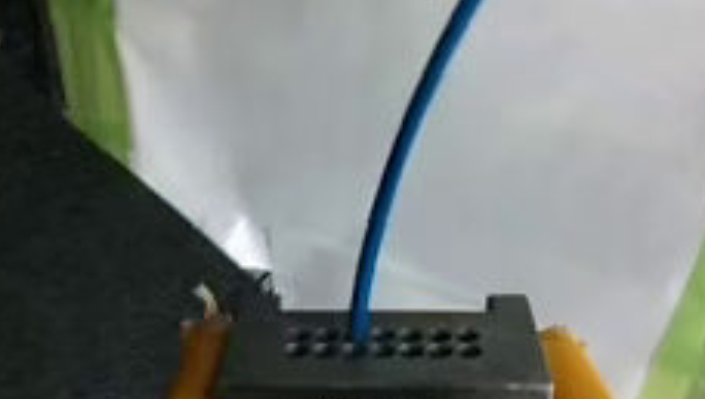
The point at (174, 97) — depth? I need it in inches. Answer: 24.1 inches.
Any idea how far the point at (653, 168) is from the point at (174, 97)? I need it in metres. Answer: 0.304 metres.
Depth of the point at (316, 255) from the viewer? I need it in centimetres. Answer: 65.3 centimetres.
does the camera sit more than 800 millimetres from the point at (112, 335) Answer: No.
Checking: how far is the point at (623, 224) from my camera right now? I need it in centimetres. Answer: 52.1 centimetres.
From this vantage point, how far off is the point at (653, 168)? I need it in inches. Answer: 19.5 inches.
